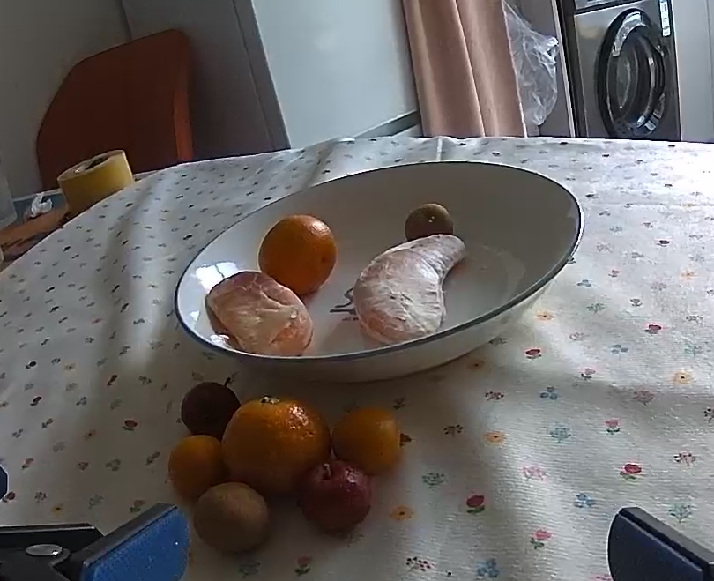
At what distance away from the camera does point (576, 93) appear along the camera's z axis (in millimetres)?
1637

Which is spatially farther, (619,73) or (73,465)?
(619,73)

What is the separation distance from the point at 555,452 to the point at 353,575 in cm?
8.5

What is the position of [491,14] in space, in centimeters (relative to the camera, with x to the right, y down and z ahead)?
(27.6, -59.2, 129.3)

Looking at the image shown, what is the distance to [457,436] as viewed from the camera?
0.807ft

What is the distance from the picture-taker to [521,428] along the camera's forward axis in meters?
0.24

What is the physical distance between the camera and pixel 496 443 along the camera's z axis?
237mm

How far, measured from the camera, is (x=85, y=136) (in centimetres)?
130.6

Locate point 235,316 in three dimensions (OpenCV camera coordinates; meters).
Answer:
(-0.058, 0.012, 0.310)

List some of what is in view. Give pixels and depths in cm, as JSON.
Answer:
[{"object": "washing machine", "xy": [626, 52], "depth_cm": 172.1}, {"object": "orange chair", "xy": [121, 102], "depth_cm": 126.7}]

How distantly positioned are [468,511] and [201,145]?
124.3 centimetres

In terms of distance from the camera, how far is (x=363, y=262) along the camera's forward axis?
38.0 cm

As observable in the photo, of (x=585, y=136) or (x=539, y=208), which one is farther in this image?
(x=585, y=136)

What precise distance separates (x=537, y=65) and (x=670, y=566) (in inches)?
61.83

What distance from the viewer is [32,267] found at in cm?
53.9

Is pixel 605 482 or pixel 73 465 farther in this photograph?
pixel 73 465

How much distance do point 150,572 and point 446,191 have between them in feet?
1.06

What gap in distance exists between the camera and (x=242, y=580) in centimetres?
20.6
